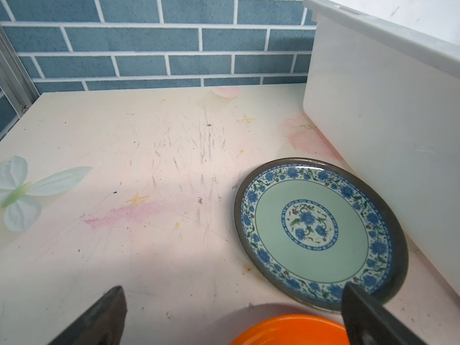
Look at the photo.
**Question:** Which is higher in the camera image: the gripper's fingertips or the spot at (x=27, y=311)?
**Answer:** the gripper's fingertips

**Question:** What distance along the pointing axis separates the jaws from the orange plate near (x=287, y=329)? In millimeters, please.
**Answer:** ~22 mm

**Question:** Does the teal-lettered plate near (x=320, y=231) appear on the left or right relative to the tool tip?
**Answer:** right

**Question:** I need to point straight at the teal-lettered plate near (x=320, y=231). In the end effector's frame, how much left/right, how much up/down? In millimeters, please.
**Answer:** 86 mm to the right / 58 mm down

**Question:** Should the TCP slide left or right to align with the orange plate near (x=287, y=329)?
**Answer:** right

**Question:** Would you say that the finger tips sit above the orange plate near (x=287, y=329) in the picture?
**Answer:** yes

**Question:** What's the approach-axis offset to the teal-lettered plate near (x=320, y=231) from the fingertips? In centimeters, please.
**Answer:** ~10.0 cm

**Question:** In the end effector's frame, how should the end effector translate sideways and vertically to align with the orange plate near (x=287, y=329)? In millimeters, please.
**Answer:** 37 mm to the right / 64 mm down

